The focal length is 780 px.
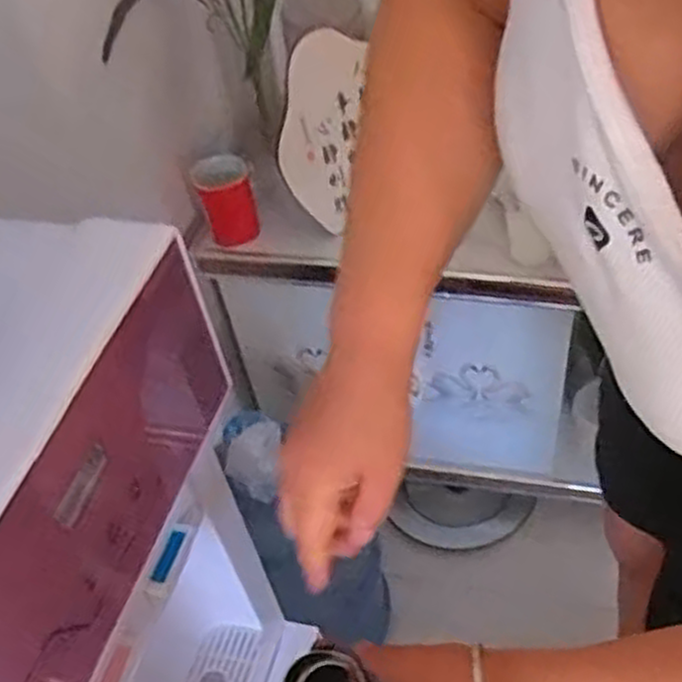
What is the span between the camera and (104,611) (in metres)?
0.41

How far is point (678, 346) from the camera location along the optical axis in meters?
0.30

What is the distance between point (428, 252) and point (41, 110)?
719 mm

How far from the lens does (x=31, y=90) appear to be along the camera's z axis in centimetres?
101.7

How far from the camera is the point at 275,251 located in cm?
120.1

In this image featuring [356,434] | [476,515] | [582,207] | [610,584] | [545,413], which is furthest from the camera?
[610,584]

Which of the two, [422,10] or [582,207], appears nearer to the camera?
[582,207]

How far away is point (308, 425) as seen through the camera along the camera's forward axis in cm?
46.4

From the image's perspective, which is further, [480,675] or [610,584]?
[610,584]

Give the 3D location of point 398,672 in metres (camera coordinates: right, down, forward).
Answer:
(0.035, 0.203, 0.446)

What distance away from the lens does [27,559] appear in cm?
34.3

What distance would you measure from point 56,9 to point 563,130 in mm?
878

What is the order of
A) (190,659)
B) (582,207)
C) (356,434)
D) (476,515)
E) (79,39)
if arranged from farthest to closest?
(476,515)
(79,39)
(190,659)
(356,434)
(582,207)

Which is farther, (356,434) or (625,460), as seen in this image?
(625,460)

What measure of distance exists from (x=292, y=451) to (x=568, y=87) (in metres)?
0.25

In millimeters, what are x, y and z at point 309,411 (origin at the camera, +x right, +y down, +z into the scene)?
(-17, 45, 467)

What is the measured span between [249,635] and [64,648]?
380mm

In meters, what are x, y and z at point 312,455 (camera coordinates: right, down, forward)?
(-0.015, 0.069, 0.453)

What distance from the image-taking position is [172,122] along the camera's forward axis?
3.958ft

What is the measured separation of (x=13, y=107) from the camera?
3.275 ft

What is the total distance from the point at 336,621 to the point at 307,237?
1.819 ft

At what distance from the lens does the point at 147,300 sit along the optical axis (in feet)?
1.41

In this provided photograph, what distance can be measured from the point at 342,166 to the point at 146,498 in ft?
2.47
